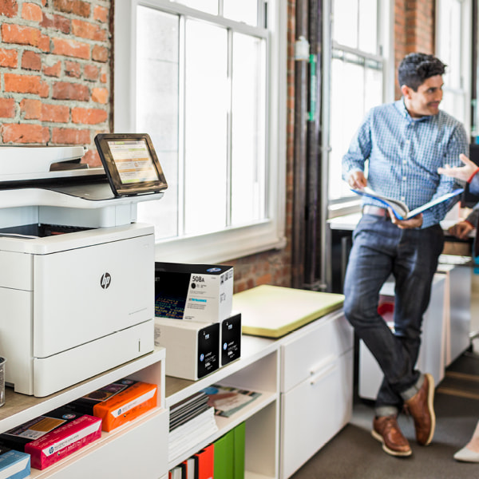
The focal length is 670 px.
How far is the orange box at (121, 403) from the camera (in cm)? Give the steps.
Opposite edges: (97, 417), (156, 385)
Physical size ≈ 19.6 cm
Size in pixels = sqrt((156 - 97)^2 + (417 - 385)^2) = 67 px
Distance = focal length * physical size / size in pixels = 670 * 19.6 / 67 = 196.0 cm
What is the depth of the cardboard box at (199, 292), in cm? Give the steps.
Opposite edges: (154, 292), (233, 292)
Physical size ≈ 28.1 cm
Size in pixels = 233 - 154 = 79 px
Distance = focal length * physical size / size in pixels = 670 * 28.1 / 79 = 238.3 cm
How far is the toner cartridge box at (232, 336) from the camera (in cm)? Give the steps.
Opposite edges: (231, 315), (230, 362)
Physical size ≈ 17.3 cm
Size in pixels = sqrt((231 - 230)^2 + (362 - 315)^2) = 47 px
Distance = focal length * physical size / size in pixels = 670 * 17.3 / 47 = 246.6 cm
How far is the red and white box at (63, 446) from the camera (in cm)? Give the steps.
Opposite edges: (30, 459), (101, 421)
Physical size ≈ 20.5 cm
Size in pixels = sqrt((101 - 30)^2 + (459 - 421)^2) = 81 px
Distance = focal length * physical size / size in pixels = 670 * 20.5 / 81 = 169.6 cm
